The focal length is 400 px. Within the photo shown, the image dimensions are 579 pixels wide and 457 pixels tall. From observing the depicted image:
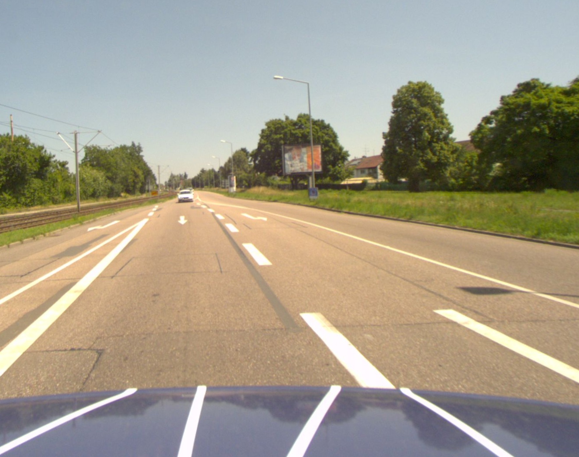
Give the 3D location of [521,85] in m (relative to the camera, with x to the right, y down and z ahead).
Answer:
(22.58, -14.72, 45.12)

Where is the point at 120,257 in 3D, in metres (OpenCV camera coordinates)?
(-4.38, 0.77, 9.59)

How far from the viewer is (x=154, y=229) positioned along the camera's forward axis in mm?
15939

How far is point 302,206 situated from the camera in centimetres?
3094

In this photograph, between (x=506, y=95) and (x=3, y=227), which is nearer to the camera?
(x=3, y=227)

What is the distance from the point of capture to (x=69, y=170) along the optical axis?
54953mm

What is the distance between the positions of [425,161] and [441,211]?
35.8 meters

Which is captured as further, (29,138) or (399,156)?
(399,156)

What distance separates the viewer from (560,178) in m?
44.4

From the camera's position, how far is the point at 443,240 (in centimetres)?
1283

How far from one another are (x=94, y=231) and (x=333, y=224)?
10310 mm

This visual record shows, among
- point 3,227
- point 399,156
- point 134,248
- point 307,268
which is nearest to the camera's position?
point 307,268

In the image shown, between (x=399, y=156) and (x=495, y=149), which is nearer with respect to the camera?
(x=495, y=149)

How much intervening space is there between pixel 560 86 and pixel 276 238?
1575 inches

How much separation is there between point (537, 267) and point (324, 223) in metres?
9.15

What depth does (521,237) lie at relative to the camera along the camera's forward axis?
40.5ft

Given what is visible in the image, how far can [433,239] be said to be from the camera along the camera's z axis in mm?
12863

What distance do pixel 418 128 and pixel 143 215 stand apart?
41.6 m

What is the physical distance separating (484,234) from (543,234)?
1.85 m

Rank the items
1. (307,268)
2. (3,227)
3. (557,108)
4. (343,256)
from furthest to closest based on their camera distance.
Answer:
(557,108), (3,227), (343,256), (307,268)

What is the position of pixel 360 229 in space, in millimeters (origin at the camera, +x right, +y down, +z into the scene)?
(2360, -14, 15571)

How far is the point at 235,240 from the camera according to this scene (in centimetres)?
1237

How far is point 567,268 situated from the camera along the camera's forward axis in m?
9.07
